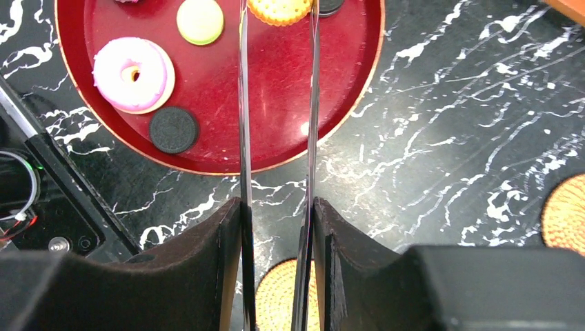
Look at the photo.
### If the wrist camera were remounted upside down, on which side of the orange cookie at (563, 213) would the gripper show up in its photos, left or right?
right

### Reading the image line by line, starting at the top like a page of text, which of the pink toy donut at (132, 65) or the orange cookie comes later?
the orange cookie

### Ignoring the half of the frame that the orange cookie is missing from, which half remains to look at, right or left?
right

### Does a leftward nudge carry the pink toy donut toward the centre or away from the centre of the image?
away from the centre

